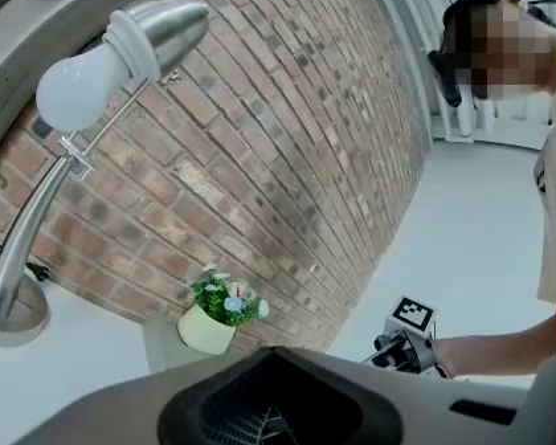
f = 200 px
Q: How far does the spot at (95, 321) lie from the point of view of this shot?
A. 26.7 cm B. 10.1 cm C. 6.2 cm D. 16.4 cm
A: A
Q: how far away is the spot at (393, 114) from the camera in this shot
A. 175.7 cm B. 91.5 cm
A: B
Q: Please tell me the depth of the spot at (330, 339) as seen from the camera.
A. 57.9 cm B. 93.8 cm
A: B
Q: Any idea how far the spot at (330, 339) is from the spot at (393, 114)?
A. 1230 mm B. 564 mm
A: A
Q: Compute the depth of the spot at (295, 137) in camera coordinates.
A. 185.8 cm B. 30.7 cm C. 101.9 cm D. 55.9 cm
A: D
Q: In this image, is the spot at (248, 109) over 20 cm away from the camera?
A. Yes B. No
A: A
